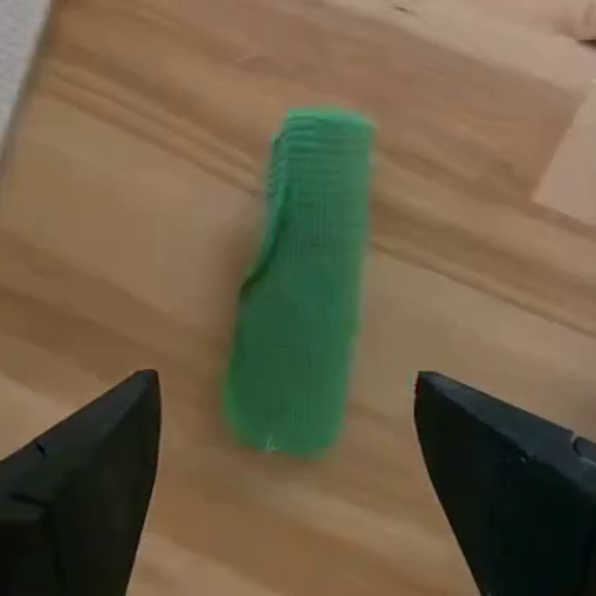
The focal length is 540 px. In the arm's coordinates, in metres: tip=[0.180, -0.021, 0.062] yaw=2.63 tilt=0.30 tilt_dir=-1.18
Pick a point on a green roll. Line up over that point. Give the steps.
Green roll: pixel (303, 283)
Spot straight below the gripper: (321, 335)
Error right in the picture ≈ -0.006 m
Error up in the picture ≈ 0.014 m
Picture right, in the arm's axes = (cos(yaw), sin(yaw)) = (cos(2.63), sin(2.63)) = (-0.872, 0.490)
Picture up, in the arm's axes = (-sin(yaw), cos(yaw)) = (-0.490, -0.872)
Move = error right × picture right + error up × picture up = -0.006 × (-0.872, 0.490) + 0.014 × (-0.490, -0.872) = (-0.002, -0.015) m
Goal = tip + move = (0.180, -0.021) + (-0.002, -0.015) = (0.178, -0.036) m
Distance to move = √((-0.002)² + (-0.015)²) = 0.015 m
Lined up to begin with (within 0.02 m)? 0.015 < 0.02, so yes
